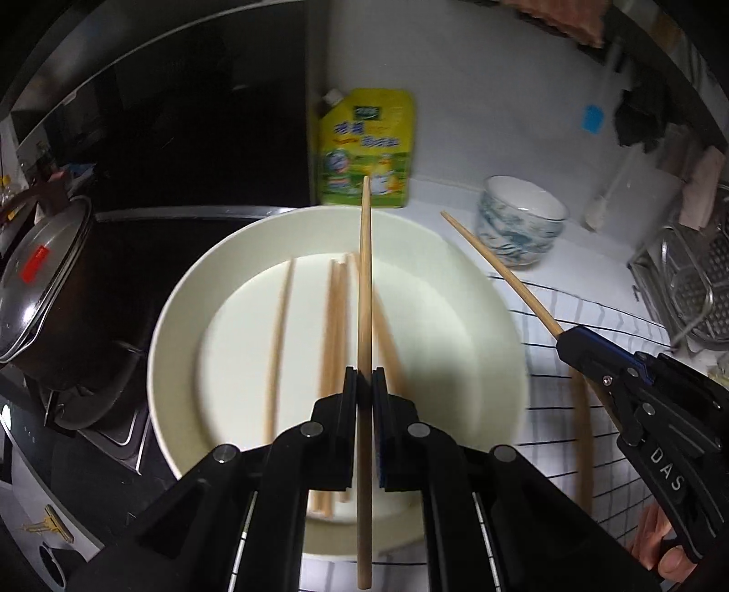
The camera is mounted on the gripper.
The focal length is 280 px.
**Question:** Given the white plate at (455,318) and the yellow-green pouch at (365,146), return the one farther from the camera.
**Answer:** The yellow-green pouch is the farther one.

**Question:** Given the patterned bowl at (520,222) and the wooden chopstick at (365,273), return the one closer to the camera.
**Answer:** Pretty sure it's the wooden chopstick.

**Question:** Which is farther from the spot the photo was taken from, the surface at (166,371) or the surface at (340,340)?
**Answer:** I think the surface at (340,340).

